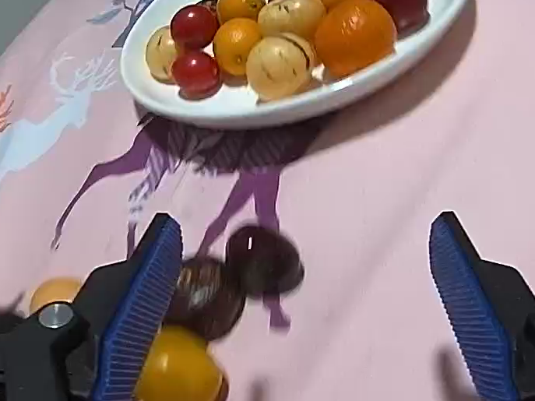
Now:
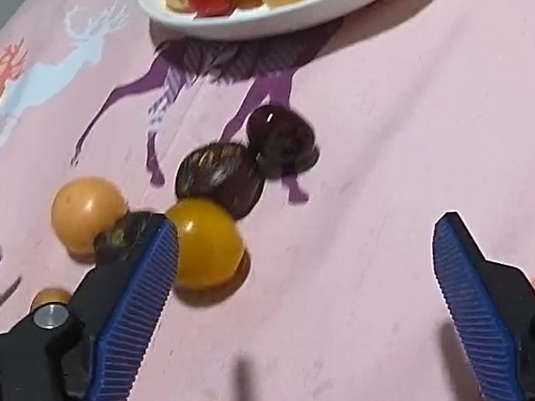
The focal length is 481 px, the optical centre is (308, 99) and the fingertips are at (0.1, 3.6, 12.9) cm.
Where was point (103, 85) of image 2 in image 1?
[86, 157]
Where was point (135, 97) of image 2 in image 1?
[117, 178]
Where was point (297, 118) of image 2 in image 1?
[280, 241]
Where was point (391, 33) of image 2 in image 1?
[389, 129]
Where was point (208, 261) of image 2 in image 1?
[182, 394]
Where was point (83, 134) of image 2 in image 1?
[64, 214]
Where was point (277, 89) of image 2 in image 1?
[262, 189]
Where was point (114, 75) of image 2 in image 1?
[97, 146]
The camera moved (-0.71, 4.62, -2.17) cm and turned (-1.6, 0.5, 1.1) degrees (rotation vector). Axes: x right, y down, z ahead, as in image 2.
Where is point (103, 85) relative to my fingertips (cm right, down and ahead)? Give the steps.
In image 1: (86, 157)
Lens distortion: too large to triangulate
Depth ≈ 33.7 cm
Right of the camera ≈ -15.3 cm
Down from the camera ≈ -1.1 cm
From the fingertips = (right, down, depth) - fingertips = (-15.3, -1.1, 33.7) - (0.1, 3.6, 12.9) = (-15.4, -4.7, 20.8) cm
If I closed now, would that point be between the fingertips? no
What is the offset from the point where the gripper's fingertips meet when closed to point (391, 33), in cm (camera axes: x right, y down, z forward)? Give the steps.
In image 1: (389, 129)
Lens distortion: small
Corrected for the turn = (389, 129) rotated by (1.6, -0.5, -1.1) degrees = (385, 114)
Parallax in y = 114 - 33 = 81 px
Pixels from centre = 114 - 99 = 15 px
Depth = (focal length · move down - pixels from centre · move ahead) / parallax = (481 · 4.62 - 15 · (-2.17)) / 81 = (2222.22 - (-32.55)) / 81 = 2254.77 / 81 = 27.8 cm
Right of the camera = (x - centre x) · depth / focal length = (391 - 308) · 27.8 / 481 = 4.8 cm
Down from the camera = (y - centre y) · depth / focal length = (33 - 99) · 27.8 / 481 = -3.8 cm
From the fingertips = (right, down, depth) - fingertips = (4.8, -3.8, 27.8) - (0.1, 3.6, 12.9) = (4.7, -7.4, 14.9) cm
If I closed now, would that point be between the fingertips? no
